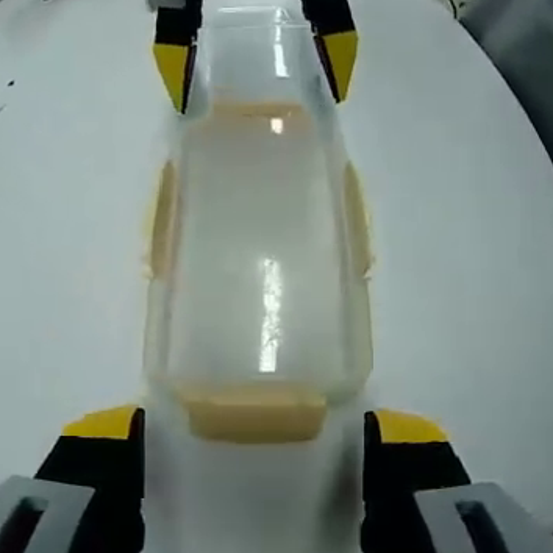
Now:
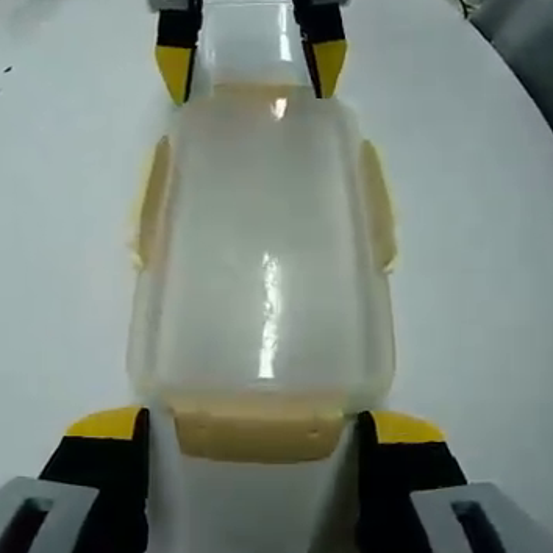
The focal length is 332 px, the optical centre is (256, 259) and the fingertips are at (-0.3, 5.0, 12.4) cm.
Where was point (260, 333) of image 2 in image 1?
[258, 332]
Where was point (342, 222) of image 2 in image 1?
[326, 235]
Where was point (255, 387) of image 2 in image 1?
[253, 379]
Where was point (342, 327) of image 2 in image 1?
[328, 327]
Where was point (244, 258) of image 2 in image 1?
[245, 265]
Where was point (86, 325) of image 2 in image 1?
[101, 328]
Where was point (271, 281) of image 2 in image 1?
[267, 286]
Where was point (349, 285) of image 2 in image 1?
[335, 288]
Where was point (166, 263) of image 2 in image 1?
[174, 271]
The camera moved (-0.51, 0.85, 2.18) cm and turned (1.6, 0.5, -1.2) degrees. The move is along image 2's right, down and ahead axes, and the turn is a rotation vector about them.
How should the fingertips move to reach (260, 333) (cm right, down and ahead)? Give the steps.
In image 1: (258, 332)
Lens distortion: small
With the camera's turn undone = (258, 332) rotated by (-1.6, -0.5, 1.2) degrees = (253, 342)
Disparity in y = 342 - 333 = 9 px, too small to triangulate
Estimated depth ≈ 13.3 cm
Right of the camera = (x - centre x) * depth / focal length = (260 - 256) * 13.3 / 332 = 0.2 cm
Down from the camera = (y - centre y) * depth / focal length = (333 - 259) * 13.3 / 332 = 3.0 cm
From the fingertips = (right, down, depth) - fingertips = (0.2, 3.0, 13.3) - (-0.3, 5.0, 12.4) = (0.5, -2.0, 0.9) cm
Is that point where the fingertips would close? no
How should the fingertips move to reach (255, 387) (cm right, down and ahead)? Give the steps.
In image 1: (253, 379)
Lens distortion: small
With the camera's turn undone = (253, 379) rotated by (-1.6, -0.5, 1.2) degrees = (247, 389)
Disparity in x = 247 - 255 = -8 px, too small to triangulate
Estimated depth ≈ 12.5 cm
Right of the camera ≈ 0.0 cm
Down from the camera ≈ 5.1 cm
From the fingertips = (right, down, depth) - fingertips = (0.0, 5.1, 12.5) - (-0.3, 5.0, 12.4) = (0.3, 0.1, 0.1) cm
Is that point where the fingertips would close? yes
